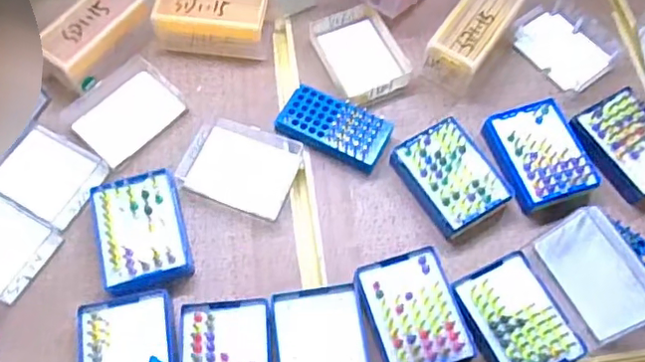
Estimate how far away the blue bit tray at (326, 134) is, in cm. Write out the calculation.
Edges: (285, 104), (384, 149)
True size ≈ 11.4 cm
Size in pixels = sqrt((384 - 285)^2 + (149 - 104)^2) = 109 px
Focal length ≈ 550 px
Distance = focal length * true size / size in pixels = 550 * 11.4 / 109 = 57.5 cm
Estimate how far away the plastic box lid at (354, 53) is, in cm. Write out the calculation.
Edges: (337, 12), (384, 96)
True size ≈ 11.0 cm
Size in pixels = sqrt((384 - 337)^2 + (96 - 12)^2) = 96 px
Distance = focal length * true size / size in pixels = 550 * 11.0 / 96 = 63.0 cm
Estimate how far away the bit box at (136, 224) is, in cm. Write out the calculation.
Edges: (127, 177), (151, 287)
True size ≈ 10.7 cm
Size in pixels = sqrt((151 - 127)^2 + (287 - 177)^2) = 113 px
Distance = focal length * true size / size in pixels = 550 * 10.7 / 113 = 52.1 cm
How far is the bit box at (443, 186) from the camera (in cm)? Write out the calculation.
Edges: (418, 132), (483, 220)
True size ≈ 11.0 cm
Size in pixels = sqrt((483 - 418)^2 + (220 - 132)^2) = 109 px
Distance = focal length * true size / size in pixels = 550 * 11.0 / 109 = 55.5 cm
